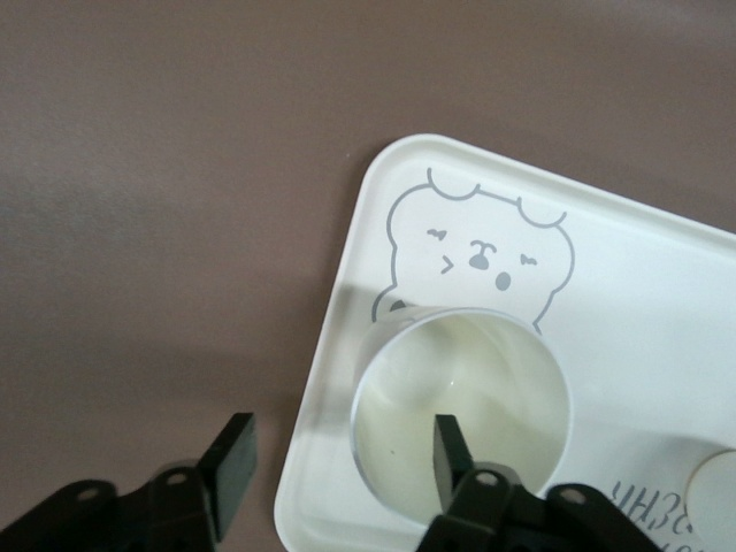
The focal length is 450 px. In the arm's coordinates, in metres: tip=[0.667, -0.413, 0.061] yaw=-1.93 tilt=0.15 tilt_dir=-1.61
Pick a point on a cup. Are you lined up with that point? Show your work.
Cup: pixel (476, 365)
Spot straight below the gripper: (335, 403)
Error right in the image ≈ 0.068 m
Error up in the image ≈ 0.017 m
Image right, in the arm's axes = (cos(yaw), sin(yaw)) = (cos(-1.93), sin(-1.93)) = (-0.352, -0.936)
Image up, in the arm's axes = (-sin(yaw), cos(yaw)) = (0.936, -0.352)
Move = error right · image right + error up · image up = 0.068 · (-0.352, -0.936) + 0.017 · (0.936, -0.352) = (-0.008, -0.070) m
New position = tip + move = (0.667, -0.413) + (-0.008, -0.070) = (0.659, -0.483) m
Distance to move = √((-0.008)² + (-0.070)²) = 0.070 m
Lined up (within 0.02 m)? 0.070 ≥ 0.02, so no
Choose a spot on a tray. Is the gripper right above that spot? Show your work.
Tray: pixel (625, 282)
Spot straight below the gripper: (335, 403)
Error right in the image ≈ 0.158 m
Error up in the image ≈ 0.055 m
Image right, in the arm's axes = (cos(yaw), sin(yaw)) = (cos(-1.93), sin(-1.93)) = (-0.352, -0.936)
Image up, in the arm's axes = (-sin(yaw), cos(yaw)) = (0.936, -0.352)
Move = error right · image right + error up · image up = 0.158 · (-0.352, -0.936) + 0.055 · (0.936, -0.352) = (-0.004, -0.167) m
New position = tip + move = (0.667, -0.413) + (-0.004, -0.167) = (0.663, -0.580) m
Distance to move = √((-0.004)² + (-0.167)²) = 0.167 m
Lined up (within 0.02 m)? 0.167 ≥ 0.02, so no
